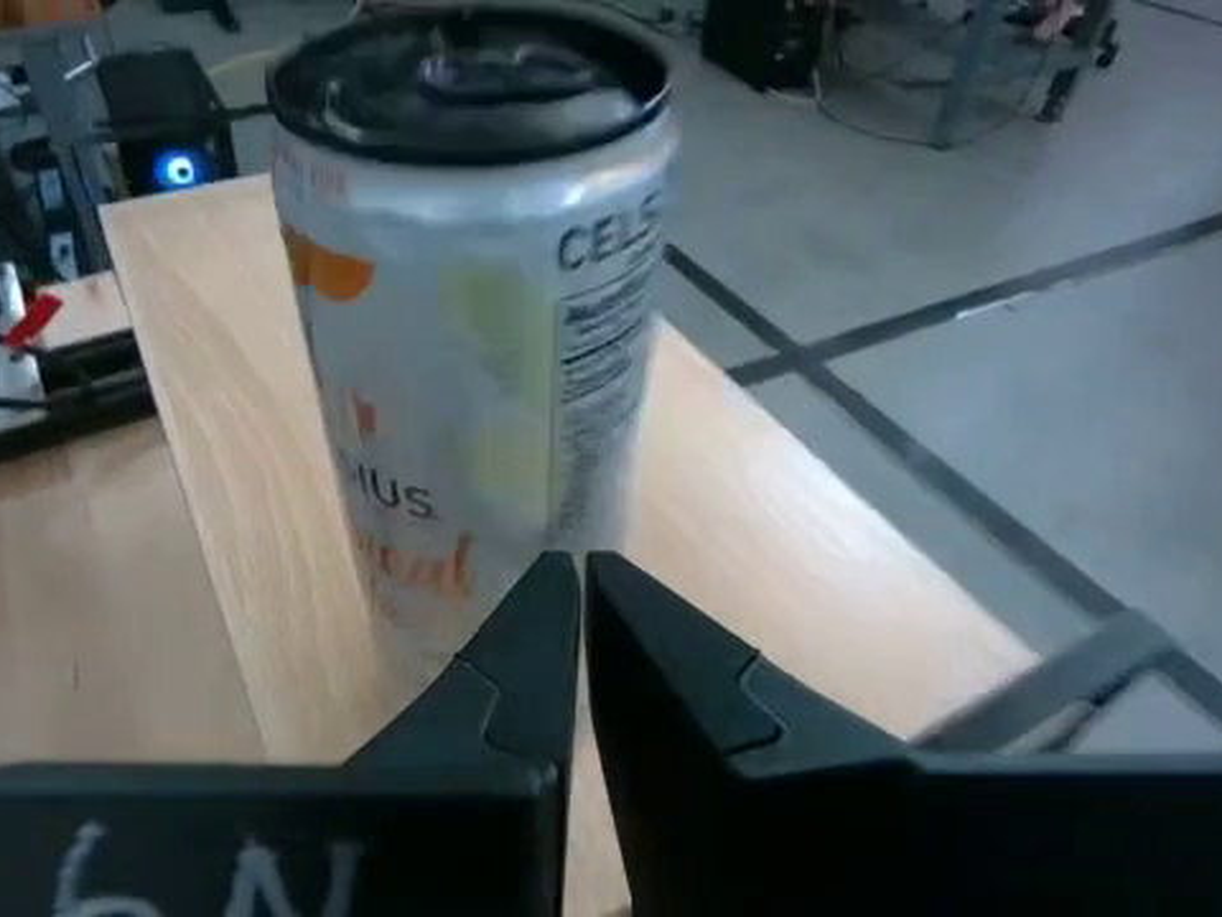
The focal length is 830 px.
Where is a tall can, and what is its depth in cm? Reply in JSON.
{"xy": [477, 141], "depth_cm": 10.4}
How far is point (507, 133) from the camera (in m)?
0.106
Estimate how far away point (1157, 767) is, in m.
0.036
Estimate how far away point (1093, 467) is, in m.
1.714
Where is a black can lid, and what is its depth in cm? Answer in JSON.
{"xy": [375, 75], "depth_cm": 11.8}
